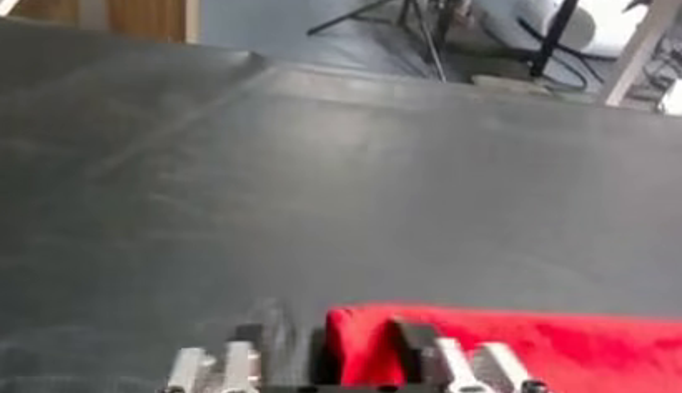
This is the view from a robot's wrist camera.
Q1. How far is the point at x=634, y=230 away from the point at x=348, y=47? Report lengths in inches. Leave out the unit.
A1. 76.7

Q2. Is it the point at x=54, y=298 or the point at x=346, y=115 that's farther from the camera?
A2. point at x=346, y=115

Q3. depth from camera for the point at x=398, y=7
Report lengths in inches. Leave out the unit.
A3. 100.8

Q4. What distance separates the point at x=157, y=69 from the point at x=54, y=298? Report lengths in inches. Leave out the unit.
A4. 7.2

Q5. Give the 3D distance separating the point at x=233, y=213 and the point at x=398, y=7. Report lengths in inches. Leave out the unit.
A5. 97.5

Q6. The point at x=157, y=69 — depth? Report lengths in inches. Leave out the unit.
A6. 13.6

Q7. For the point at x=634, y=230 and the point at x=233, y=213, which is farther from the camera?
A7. point at x=634, y=230

